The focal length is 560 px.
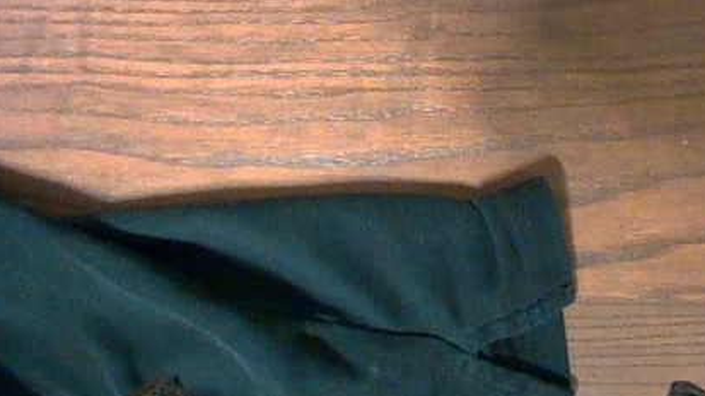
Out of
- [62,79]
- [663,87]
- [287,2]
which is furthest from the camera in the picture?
[62,79]

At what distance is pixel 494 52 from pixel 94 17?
16.5cm

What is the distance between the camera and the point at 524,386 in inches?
8.30

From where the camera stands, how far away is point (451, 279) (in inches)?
8.44

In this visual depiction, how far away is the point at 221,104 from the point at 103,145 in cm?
5.4

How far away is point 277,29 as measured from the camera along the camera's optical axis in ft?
0.755

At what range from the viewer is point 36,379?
0.829ft

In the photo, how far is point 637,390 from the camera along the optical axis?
202 mm

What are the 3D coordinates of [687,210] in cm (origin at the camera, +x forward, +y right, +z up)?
(19.7, 12.8, -0.5)

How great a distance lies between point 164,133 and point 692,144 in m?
0.210

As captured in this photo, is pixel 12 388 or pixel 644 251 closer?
pixel 644 251

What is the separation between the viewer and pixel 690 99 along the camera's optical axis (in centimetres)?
19.6

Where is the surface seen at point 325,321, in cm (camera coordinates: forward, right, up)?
(22.8, -1.0, -5.1)

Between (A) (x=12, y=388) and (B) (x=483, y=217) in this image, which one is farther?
(A) (x=12, y=388)

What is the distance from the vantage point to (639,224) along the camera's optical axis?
0.658 feet

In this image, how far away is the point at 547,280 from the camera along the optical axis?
20.7 cm

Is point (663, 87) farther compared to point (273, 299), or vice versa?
point (273, 299)

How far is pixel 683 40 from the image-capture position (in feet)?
0.642

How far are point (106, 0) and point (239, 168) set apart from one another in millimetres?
89

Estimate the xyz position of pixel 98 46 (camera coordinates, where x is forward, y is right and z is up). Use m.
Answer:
(0.247, -0.104, 0.062)

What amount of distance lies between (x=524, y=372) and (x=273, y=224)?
0.117 meters

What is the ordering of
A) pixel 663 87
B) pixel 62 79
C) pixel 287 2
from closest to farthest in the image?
pixel 663 87 < pixel 287 2 < pixel 62 79

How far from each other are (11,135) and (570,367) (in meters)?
0.254
